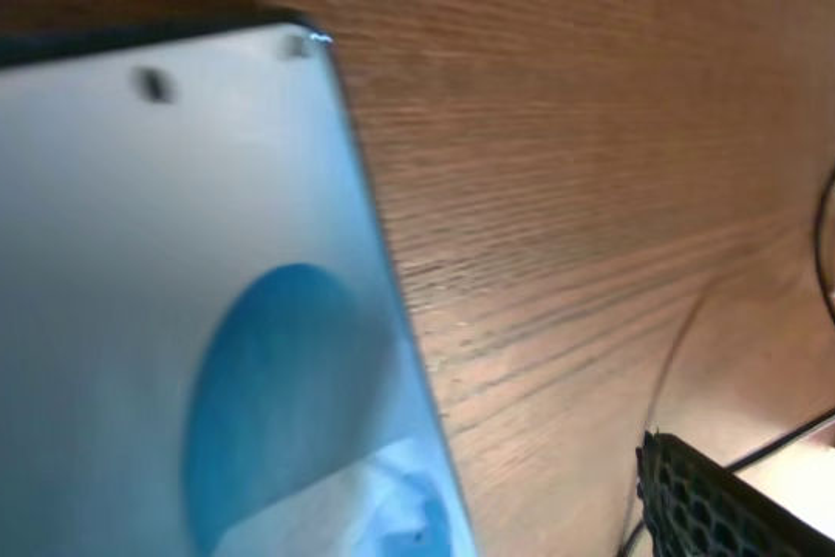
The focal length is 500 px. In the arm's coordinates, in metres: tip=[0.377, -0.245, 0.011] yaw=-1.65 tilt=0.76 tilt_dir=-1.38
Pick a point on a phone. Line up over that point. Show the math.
Phone: pixel (212, 424)
Where the gripper would land: (394, 405)
Error right in the image ~ -0.037 m
Error up in the image ~ 0.010 m, after correcting for the viewing angle (in raw pixels, the point is below the landing spot)
Image right, in the arm's axes = (cos(yaw), sin(yaw)) = (cos(-1.65), sin(-1.65)) = (-0.079, -0.997)
Image up, in the arm's axes = (-sin(yaw), cos(yaw)) = (0.997, -0.079)
Move = error right * image right + error up * image up = -0.037 * (-0.079, -0.997) + 0.010 * (0.997, -0.079) = (0.013, 0.036) m
Target = tip + move = (0.377, -0.245) + (0.013, 0.036) = (0.390, -0.209) m
Length of the move = sqrt(0.013**2 + 0.036**2) = 0.038 m
Lined up already (within 0.02 m)? 0.038 >= 0.02, so no
